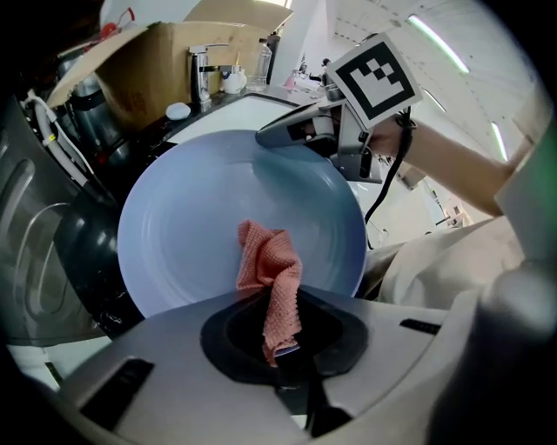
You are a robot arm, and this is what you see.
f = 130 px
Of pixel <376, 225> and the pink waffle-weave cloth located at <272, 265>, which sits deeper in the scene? pixel <376, 225>
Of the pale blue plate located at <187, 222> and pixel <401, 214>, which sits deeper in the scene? pixel <401, 214>
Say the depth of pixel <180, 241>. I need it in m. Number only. 0.118
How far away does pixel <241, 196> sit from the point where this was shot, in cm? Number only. 15.9
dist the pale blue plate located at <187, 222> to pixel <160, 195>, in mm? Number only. 44
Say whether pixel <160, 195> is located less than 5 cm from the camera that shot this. No.
